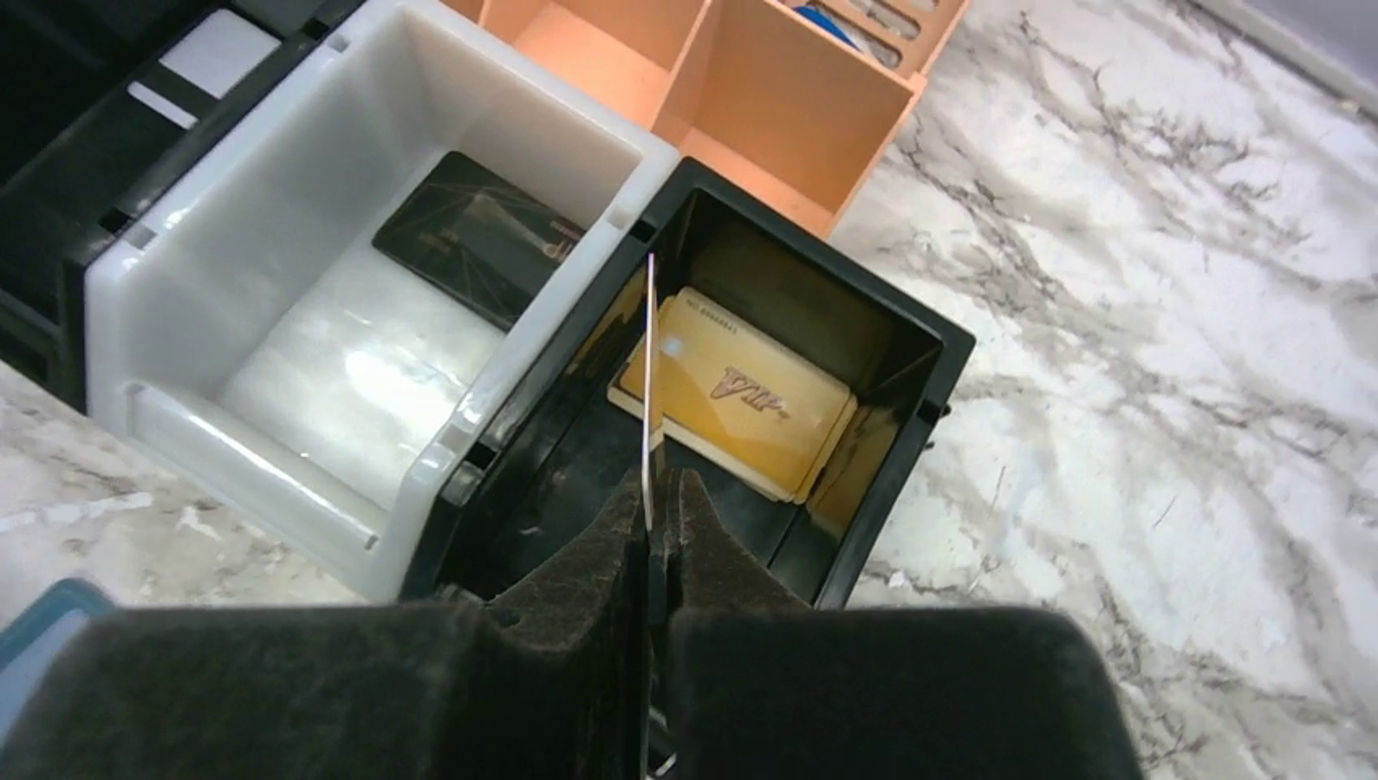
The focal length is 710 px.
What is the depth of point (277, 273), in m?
0.262
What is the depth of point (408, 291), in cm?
29.1
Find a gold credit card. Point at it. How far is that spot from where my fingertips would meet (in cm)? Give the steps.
Where the fingertips would meet: pixel (662, 482), depth ≈ 14.9 cm
Gold credit card: pixel (758, 410), depth ≈ 29.2 cm
Forward = object depth − fingertip depth = 29.2 − 14.9 = 14.3 cm
Right of the fingertips ≈ 3.3 cm
Down from the fingertips ≈ -1.2 cm
Distance = √(forward² + right² + down²) = √(14.3² + 3.3² + (-1.2)²) = 14.7 cm
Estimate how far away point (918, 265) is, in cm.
33.6
